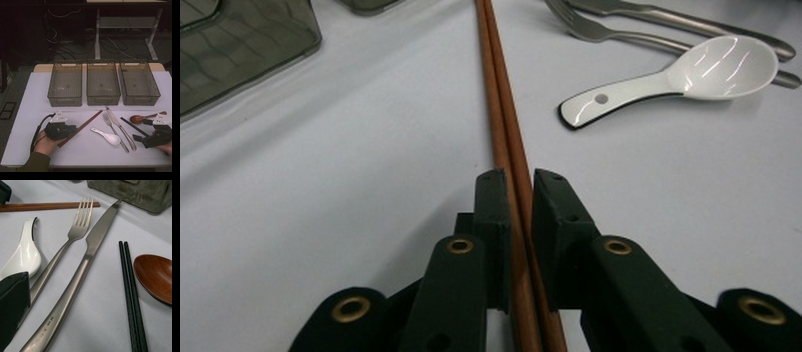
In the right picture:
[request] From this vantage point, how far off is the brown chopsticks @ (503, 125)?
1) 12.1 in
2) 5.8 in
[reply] 2) 5.8 in
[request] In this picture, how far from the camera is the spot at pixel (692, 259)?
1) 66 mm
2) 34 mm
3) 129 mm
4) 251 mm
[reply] 3) 129 mm
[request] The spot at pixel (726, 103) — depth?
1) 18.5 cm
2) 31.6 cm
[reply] 1) 18.5 cm
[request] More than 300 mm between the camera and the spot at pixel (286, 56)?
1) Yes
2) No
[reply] 2) No
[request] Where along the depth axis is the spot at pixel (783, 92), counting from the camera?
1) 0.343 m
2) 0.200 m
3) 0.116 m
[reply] 2) 0.200 m
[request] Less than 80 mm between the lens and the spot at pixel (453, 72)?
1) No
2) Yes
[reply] 1) No
